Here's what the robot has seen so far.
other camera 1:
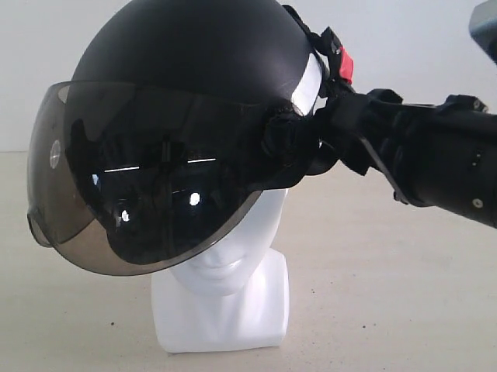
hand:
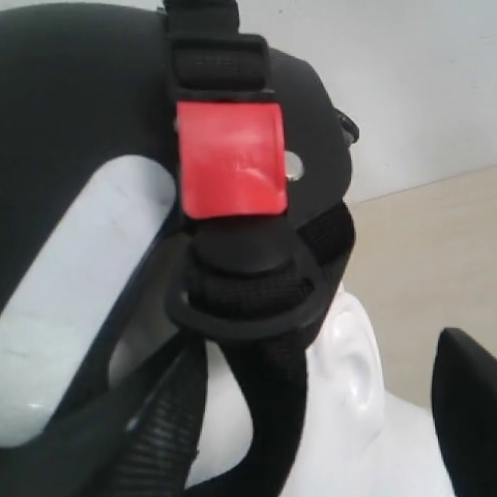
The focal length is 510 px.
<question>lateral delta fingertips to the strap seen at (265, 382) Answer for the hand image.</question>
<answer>Roughly 1.2 cm left.</answer>
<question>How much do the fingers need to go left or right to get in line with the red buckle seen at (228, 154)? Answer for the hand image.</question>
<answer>Should be 1.9 cm left.</answer>
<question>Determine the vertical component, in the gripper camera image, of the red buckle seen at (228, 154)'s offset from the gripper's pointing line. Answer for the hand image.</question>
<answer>About 4.9 cm up.</answer>
